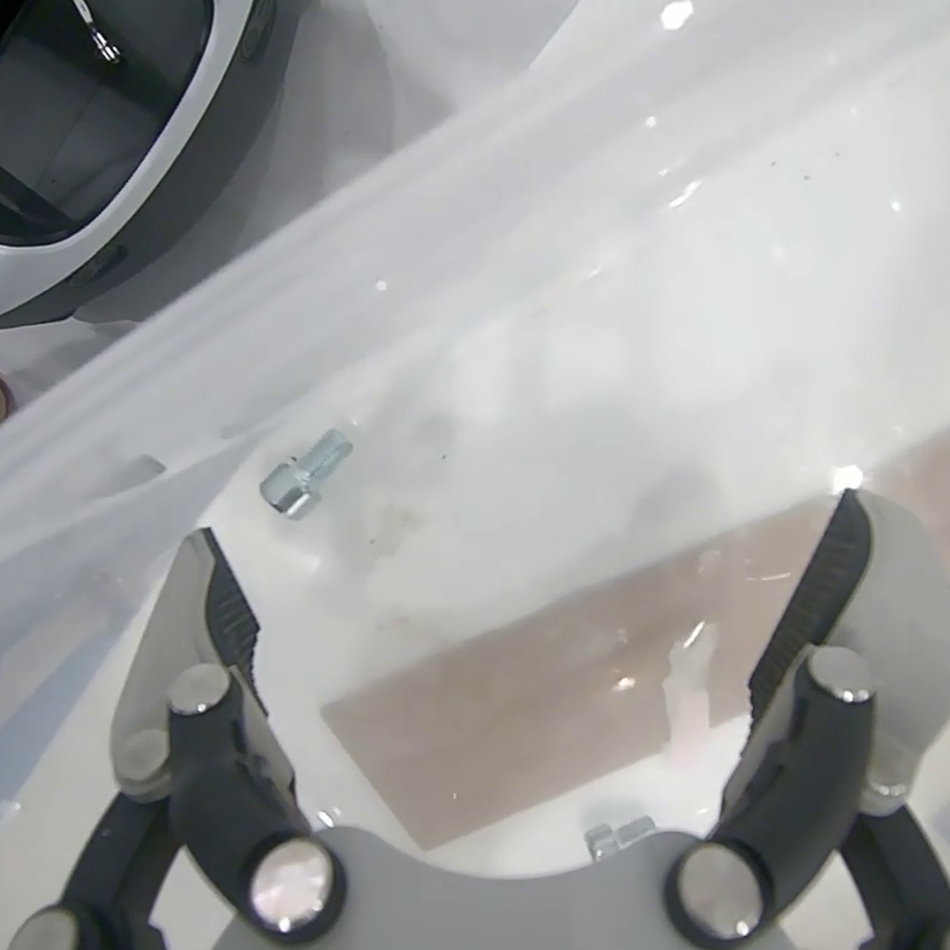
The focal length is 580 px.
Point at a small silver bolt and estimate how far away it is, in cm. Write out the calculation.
Pixel: (290, 484)
Edges: (273, 508), (345, 436)
Size in the image = sqrt((345 - 273)^2 + (508 - 436)^2) = 102 px
Actual size: about 2.5 cm
Distance = focal length * actual size / size in the image = 580 * 2.5 / 102 = 14.2 cm
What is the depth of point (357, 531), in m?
0.14
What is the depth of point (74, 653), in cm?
14.9
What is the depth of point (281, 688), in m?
0.16
